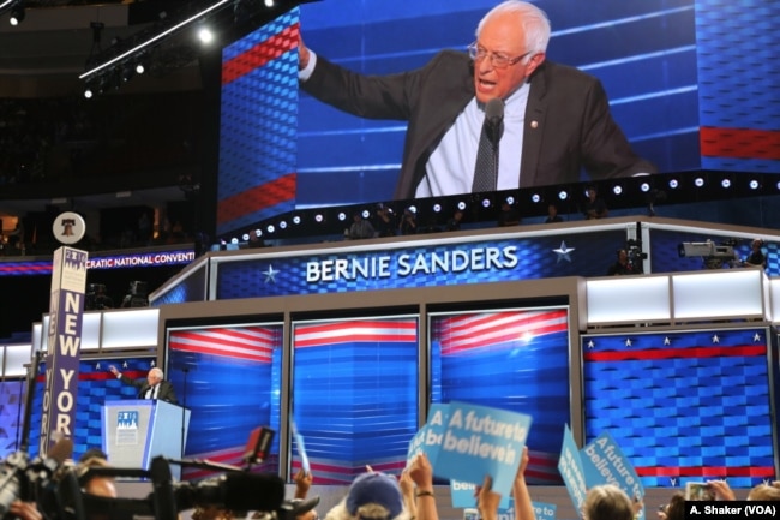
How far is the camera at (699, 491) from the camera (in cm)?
471.9
